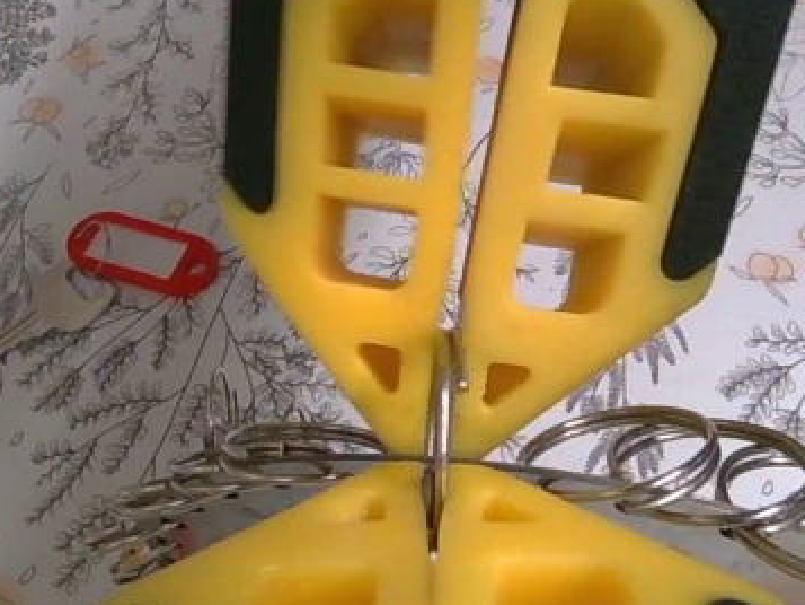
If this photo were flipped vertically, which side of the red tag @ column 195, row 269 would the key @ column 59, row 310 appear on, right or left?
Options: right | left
left
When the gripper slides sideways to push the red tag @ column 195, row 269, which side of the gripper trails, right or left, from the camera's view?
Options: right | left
right
